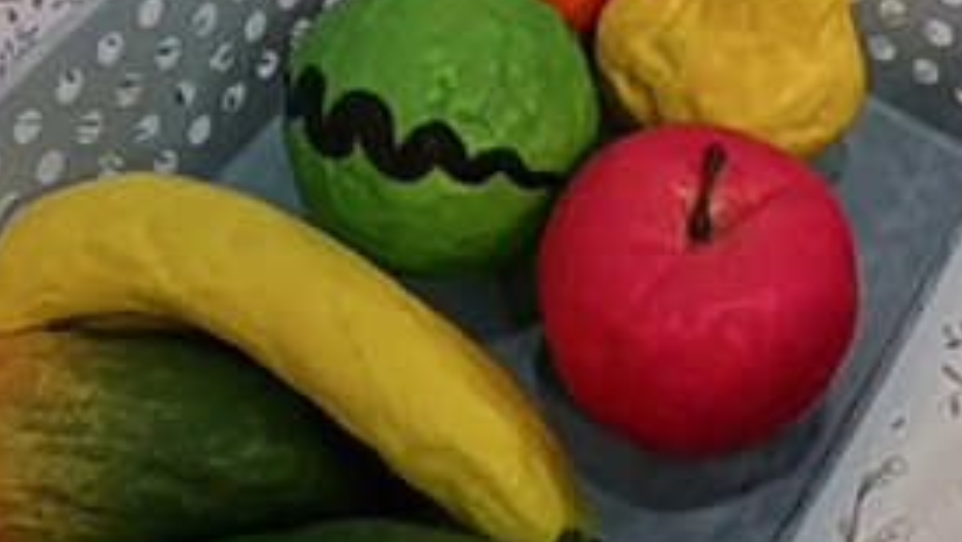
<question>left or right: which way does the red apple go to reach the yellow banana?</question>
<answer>Left</answer>
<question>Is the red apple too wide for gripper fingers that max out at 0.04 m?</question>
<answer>Yes</answer>
